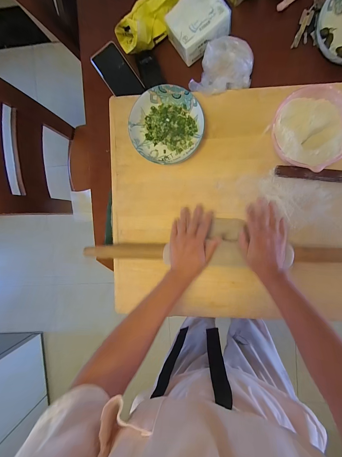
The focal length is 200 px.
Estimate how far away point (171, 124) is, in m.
0.467
